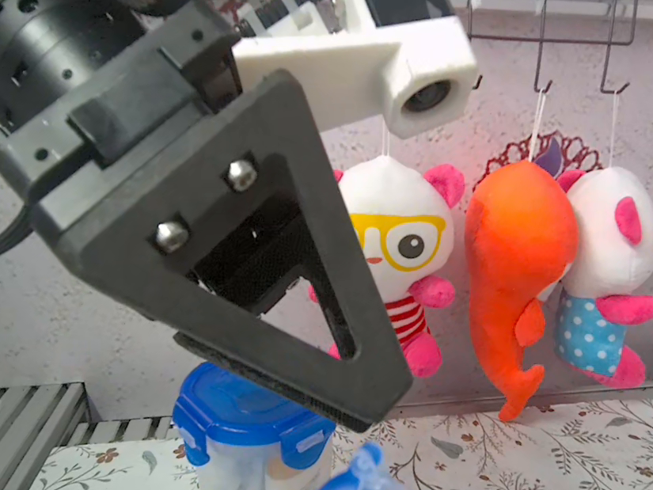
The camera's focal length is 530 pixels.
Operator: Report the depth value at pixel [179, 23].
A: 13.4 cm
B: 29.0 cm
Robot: A
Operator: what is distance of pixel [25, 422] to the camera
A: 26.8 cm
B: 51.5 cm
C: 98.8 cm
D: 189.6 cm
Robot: B
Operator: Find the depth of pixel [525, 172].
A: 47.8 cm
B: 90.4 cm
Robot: A
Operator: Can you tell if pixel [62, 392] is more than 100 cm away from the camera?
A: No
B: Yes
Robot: A
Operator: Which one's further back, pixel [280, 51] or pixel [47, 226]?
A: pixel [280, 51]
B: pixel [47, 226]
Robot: A
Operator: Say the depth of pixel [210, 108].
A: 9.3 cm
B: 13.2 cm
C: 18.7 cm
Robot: B
